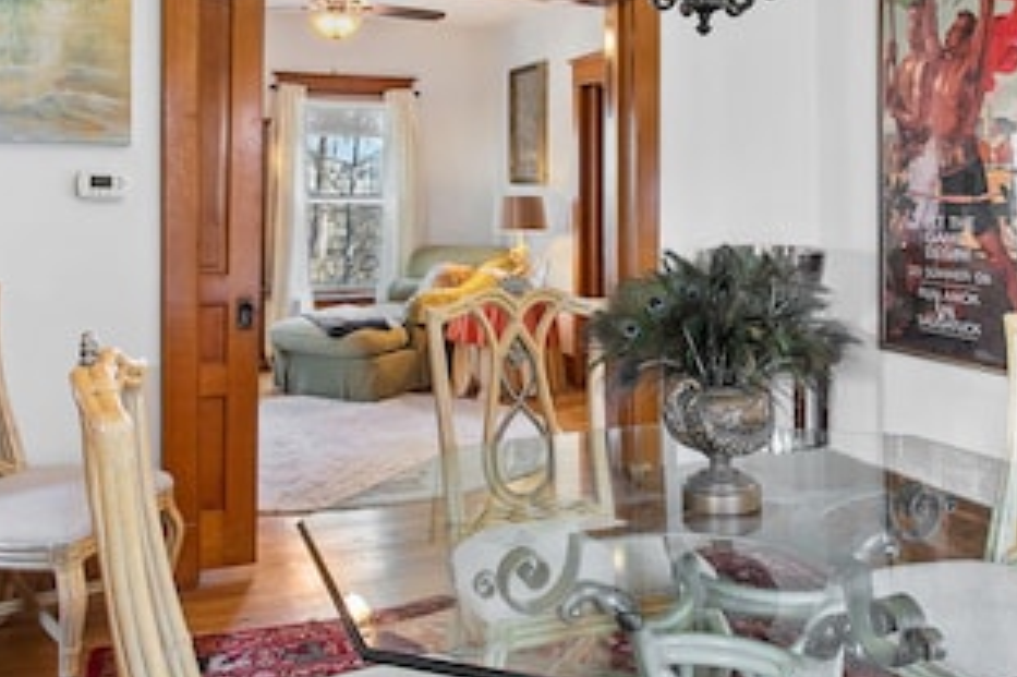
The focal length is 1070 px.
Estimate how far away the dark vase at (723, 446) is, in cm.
214.1
